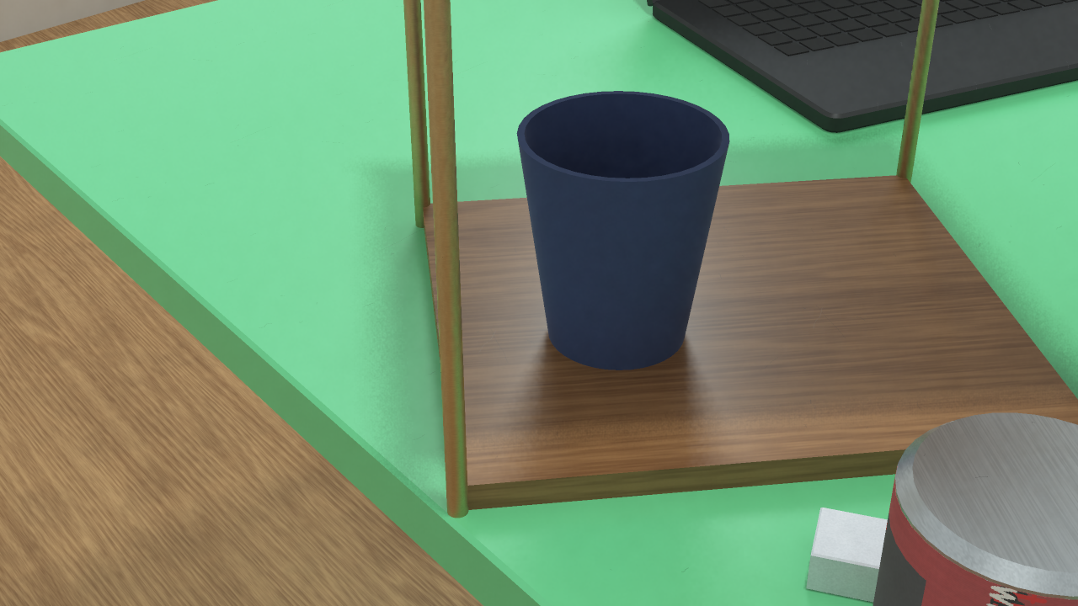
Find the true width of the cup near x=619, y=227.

7.3 centimetres

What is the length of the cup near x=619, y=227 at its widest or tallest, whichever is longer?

11.7 centimetres

